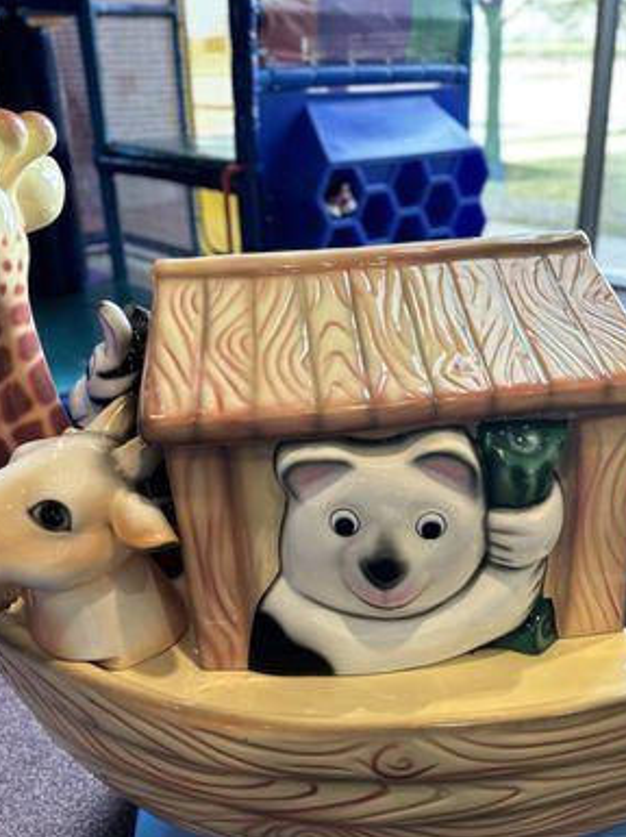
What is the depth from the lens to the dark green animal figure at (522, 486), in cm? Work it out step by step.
Opposite edges: (522, 420), (522, 652)
Physical size across the line of sight ≈ 14.3 cm
Size in pixels = 652 - 420 = 232 px
Focal length ≈ 910 px
Distance from the camera = focal length * physical size / size in pixels = 910 * 14.3 / 232 = 56.1 cm
